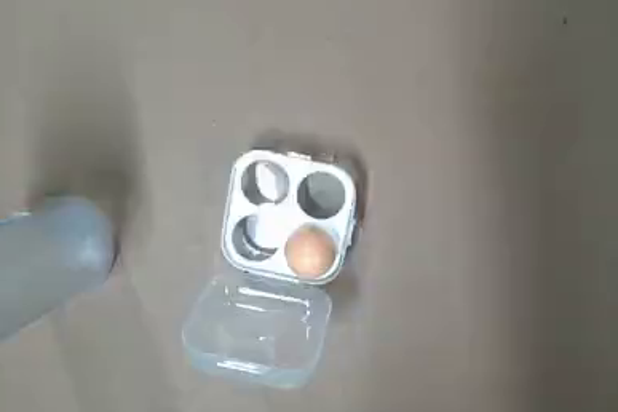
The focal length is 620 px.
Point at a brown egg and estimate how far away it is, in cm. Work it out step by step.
Location: (310, 249)
Endpoints: (292, 234), (328, 270)
Size in the image = sqrt((328 - 292)^2 + (270 - 234)^2) = 51 px
True size: about 4.2 cm
Distance from the camera = focal length * true size / size in the image = 620 * 4.2 / 51 = 51.1 cm
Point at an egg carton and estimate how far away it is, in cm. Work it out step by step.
Location: (278, 192)
Endpoints: (225, 206), (353, 227)
Size in the image = sqrt((353 - 225)^2 + (227 - 206)^2) = 130 px
True size: about 10.9 cm
Distance from the camera = focal length * true size / size in the image = 620 * 10.9 / 130 = 52.0 cm
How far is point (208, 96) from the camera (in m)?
0.527
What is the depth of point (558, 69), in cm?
50.7
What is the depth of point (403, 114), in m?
0.522
